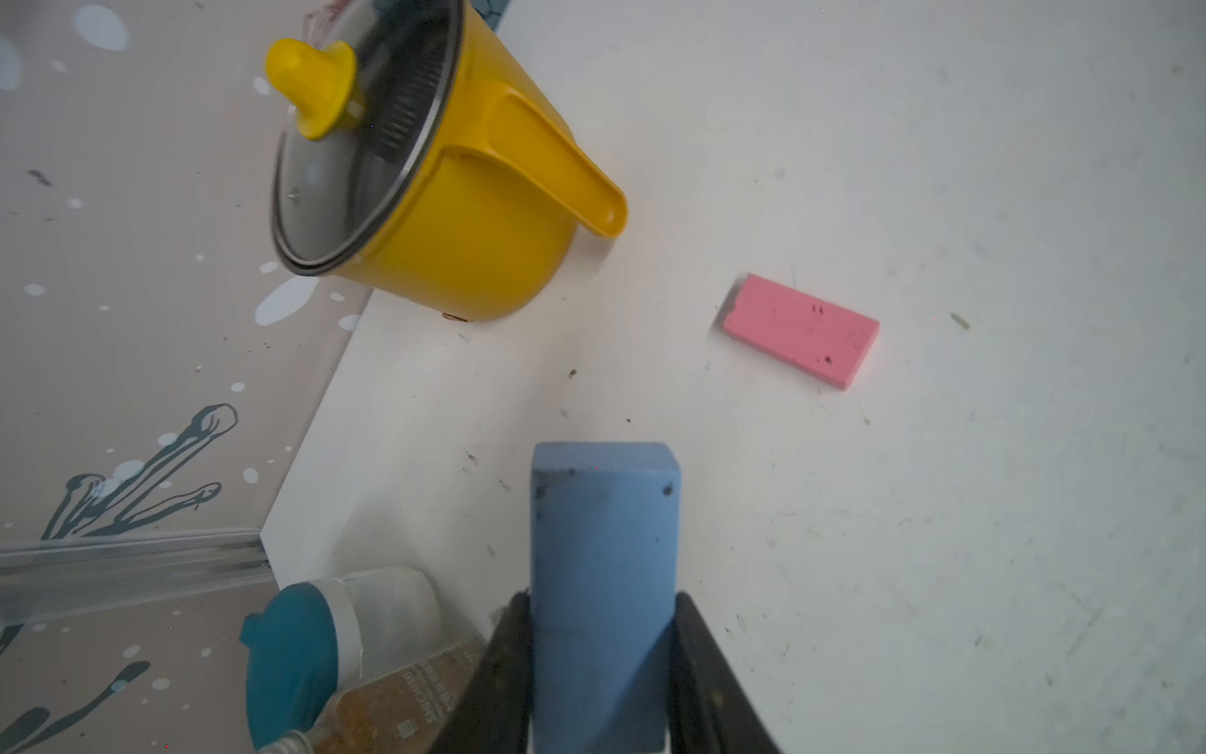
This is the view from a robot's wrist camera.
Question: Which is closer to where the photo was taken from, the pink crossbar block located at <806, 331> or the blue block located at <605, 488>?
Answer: the blue block

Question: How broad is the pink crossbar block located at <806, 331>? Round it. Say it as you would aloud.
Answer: one inch

